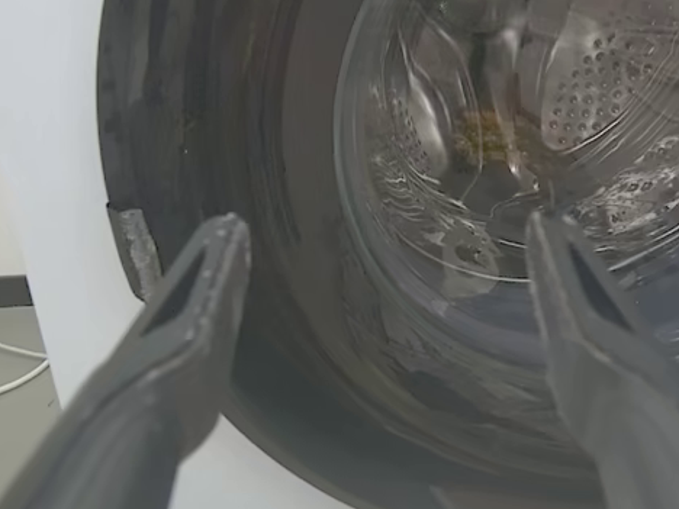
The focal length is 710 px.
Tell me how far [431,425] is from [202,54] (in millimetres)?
233

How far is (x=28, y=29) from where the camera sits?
0.302 meters

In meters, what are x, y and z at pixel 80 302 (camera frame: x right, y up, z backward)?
(-0.132, -0.024, -0.379)

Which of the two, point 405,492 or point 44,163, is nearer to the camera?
point 44,163

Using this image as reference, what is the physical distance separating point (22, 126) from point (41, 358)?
77.9 cm

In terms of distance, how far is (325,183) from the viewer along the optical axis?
338 mm

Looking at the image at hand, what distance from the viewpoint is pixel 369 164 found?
35.7 cm

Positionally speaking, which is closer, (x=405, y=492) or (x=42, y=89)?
(x=42, y=89)

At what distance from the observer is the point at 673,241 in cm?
43.4

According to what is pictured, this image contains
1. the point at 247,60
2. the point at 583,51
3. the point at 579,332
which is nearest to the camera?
the point at 579,332

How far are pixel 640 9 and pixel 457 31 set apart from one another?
0.326 ft

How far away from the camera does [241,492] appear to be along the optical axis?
45.6 centimetres

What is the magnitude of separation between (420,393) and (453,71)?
0.174 meters

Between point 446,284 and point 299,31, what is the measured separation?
0.566ft

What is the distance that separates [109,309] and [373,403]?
0.478 ft

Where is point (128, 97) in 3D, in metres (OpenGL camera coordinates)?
(-0.086, 0.064, -0.293)

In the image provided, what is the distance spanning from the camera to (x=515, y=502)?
16.38 inches

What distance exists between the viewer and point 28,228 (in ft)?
1.164

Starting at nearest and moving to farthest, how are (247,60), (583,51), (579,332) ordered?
(579,332)
(247,60)
(583,51)

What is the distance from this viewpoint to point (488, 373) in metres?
0.399

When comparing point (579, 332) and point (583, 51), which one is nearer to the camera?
point (579, 332)

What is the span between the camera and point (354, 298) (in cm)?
36.6

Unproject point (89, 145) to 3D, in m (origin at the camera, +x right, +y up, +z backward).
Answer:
(-0.114, 0.050, -0.332)
